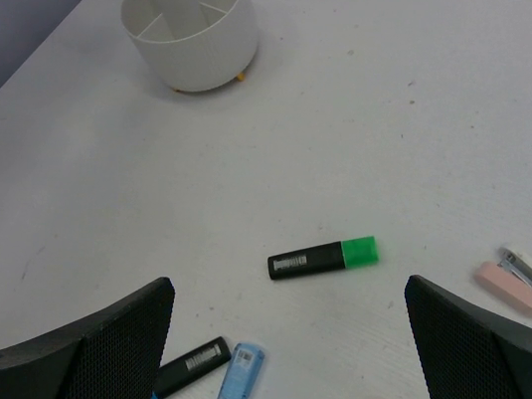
Suppose the arm on whichever side of the frame is closer handles the green highlighter at pixel (x=350, y=254). Is that the right-side arm?
A) no
B) yes
=> B
Loading items starting from the right side of the image, is the blue highlighter at pixel (x=247, y=361) loaded before or after the green highlighter at pixel (x=350, y=254)?
A) after
B) before
=> A
Suppose the photo is turned upside down. Does the green highlighter at pixel (x=350, y=254) end up nearer the top than the blue highlighter at pixel (x=247, y=361)?
A) no
B) yes
=> A
